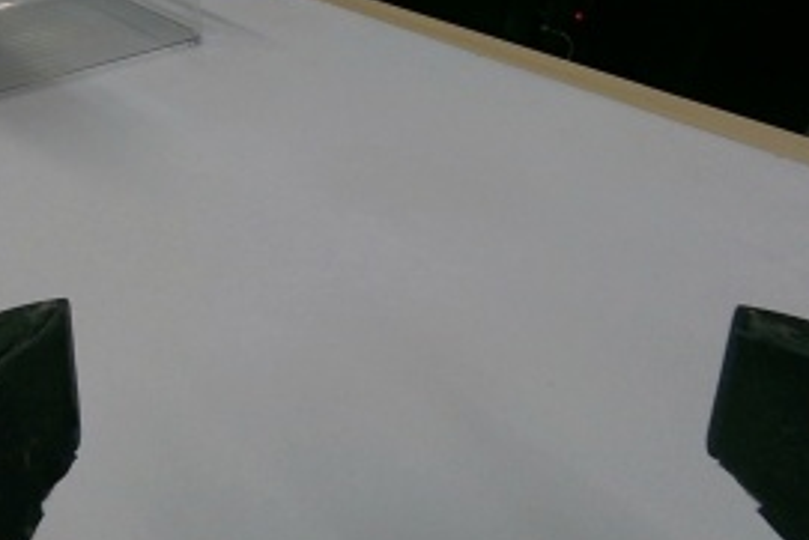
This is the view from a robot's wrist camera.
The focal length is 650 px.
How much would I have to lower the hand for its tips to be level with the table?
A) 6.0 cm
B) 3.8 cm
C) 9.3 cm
C
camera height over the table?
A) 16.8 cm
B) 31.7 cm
A
